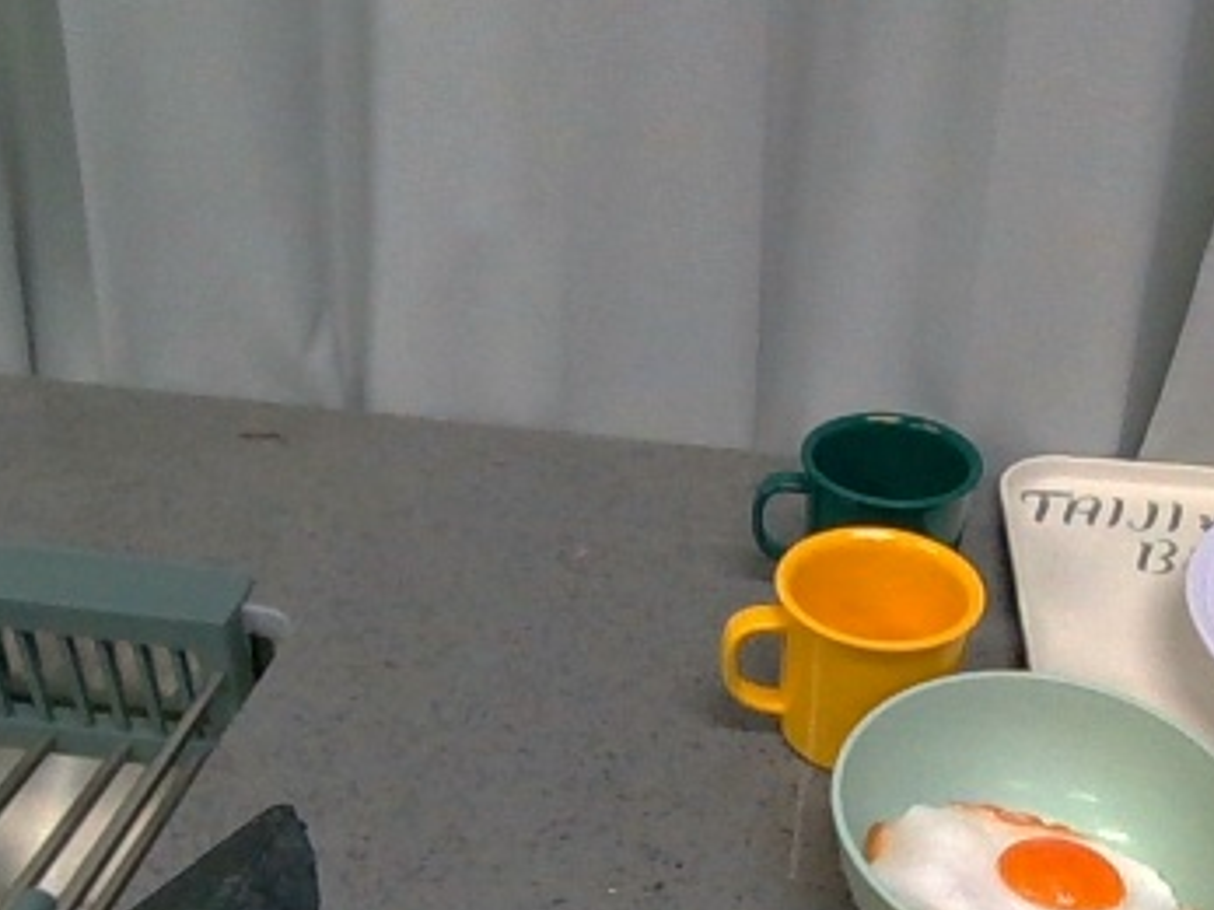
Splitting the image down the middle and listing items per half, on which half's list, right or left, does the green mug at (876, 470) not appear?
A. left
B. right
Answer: A.
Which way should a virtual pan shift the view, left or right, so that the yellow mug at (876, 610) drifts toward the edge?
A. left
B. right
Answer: A.
